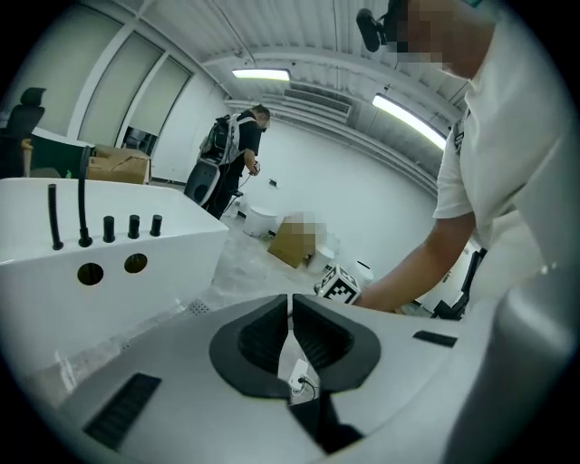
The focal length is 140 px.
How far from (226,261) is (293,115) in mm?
2939

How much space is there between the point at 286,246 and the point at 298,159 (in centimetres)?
185.9

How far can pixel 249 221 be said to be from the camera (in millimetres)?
2384

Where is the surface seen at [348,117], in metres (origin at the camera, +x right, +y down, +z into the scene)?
(1.018, -1.959, 1.868)

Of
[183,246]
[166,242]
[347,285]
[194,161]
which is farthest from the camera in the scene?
[194,161]

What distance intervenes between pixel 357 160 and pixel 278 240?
219.3cm

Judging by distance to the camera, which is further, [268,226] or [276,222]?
[276,222]

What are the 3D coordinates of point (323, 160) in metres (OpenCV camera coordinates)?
(0.680, -1.415, 2.575)

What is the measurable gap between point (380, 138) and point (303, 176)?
1763 mm

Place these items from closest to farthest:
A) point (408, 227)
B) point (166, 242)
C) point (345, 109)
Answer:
1. point (166, 242)
2. point (345, 109)
3. point (408, 227)

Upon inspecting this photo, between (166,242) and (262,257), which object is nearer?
(166,242)

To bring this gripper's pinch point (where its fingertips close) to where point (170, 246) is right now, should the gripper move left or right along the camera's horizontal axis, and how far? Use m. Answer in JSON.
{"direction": "left", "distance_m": 0.559}

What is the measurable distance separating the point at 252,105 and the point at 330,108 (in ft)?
6.094

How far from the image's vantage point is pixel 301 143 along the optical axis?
263.1 cm

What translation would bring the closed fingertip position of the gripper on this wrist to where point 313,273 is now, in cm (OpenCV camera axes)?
(39.6, 69.1, 216.9)

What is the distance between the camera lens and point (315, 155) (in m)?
2.597

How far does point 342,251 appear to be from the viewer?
8.890ft

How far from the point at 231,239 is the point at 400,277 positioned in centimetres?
203.2

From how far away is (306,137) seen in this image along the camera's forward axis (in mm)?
2584

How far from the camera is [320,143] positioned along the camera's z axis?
2536 millimetres

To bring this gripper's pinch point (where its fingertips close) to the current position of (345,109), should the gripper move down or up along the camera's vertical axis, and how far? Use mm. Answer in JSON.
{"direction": "up", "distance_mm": 2000}

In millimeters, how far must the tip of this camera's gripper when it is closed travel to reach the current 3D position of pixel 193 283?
1008

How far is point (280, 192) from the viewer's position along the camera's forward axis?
2882 millimetres

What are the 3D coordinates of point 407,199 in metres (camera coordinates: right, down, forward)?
(2.379, -0.614, 2.236)

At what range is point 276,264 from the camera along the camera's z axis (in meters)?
1.980

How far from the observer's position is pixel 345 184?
2.530m
